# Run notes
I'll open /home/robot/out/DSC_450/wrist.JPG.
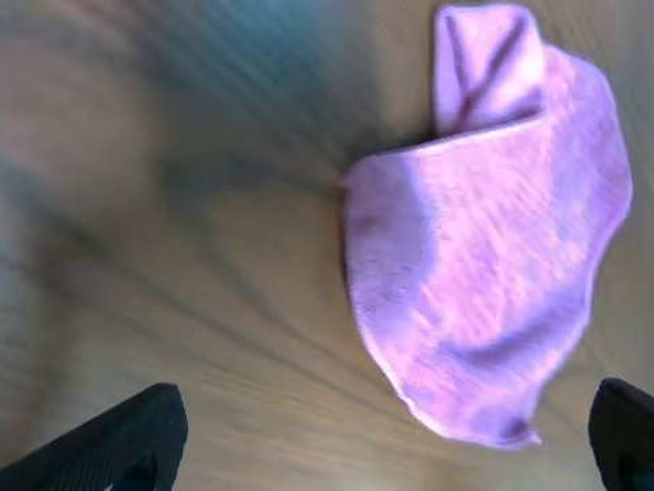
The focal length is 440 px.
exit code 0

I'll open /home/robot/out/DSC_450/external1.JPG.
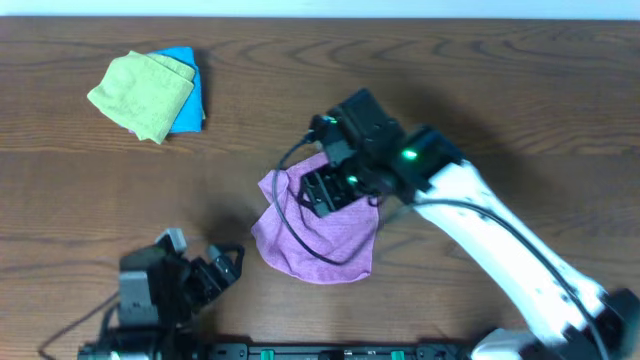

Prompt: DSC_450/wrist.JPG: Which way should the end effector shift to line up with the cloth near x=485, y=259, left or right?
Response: The answer is right.

